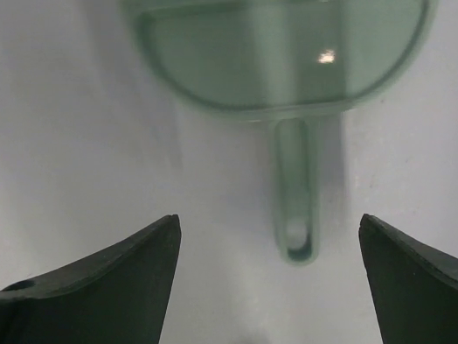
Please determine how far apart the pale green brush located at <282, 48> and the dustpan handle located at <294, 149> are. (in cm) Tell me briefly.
Estimated: 4.4 cm.
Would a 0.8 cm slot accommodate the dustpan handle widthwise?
no
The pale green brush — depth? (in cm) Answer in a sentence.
It's 14.1 cm away.
